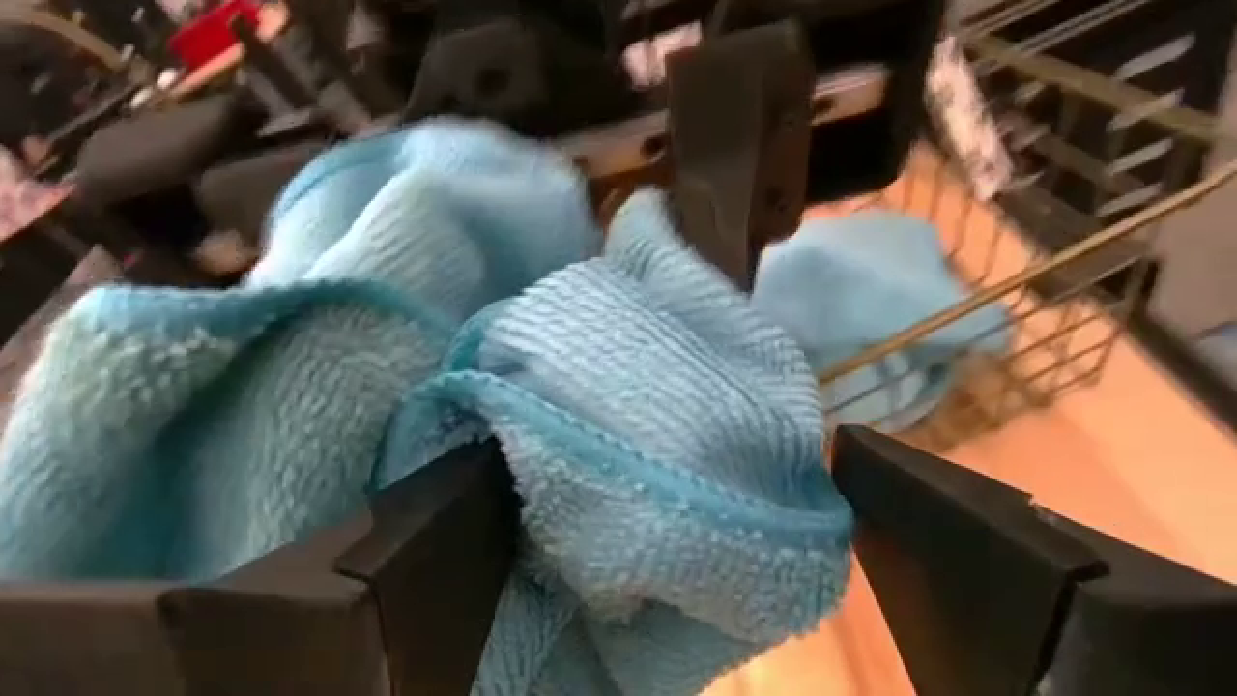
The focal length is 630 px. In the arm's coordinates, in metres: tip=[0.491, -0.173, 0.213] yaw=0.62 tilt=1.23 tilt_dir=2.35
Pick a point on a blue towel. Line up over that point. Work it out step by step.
Blue towel: at (638, 445)
Spot straight below the gripper: (680, 463)
Offset right in the image ≈ 0.000 m
Offset up in the image ≈ -0.010 m, ignoring height (the point only appears above the landing spot because of the viewpoint)
Image right, in the arm's axes = (cos(yaw), sin(yaw)) = (cos(0.62), sin(0.62)) = (0.814, 0.581)
Image up, in the arm's axes = (-sin(yaw), cos(yaw)) = (-0.581, 0.814)
Move = offset right · image right + offset up · image up = 0.000 · (0.814, 0.581) + (-0.010) · (-0.581, 0.814) = (0.006, -0.008) m
Goal = tip + move = (0.491, -0.173) + (0.006, -0.008) = (0.497, -0.181) m
Distance to move = √(0.006² + (-0.008)²) = 0.010 m
Lined up before the move (within 0.02 m)? 0.010 < 0.02, so yes
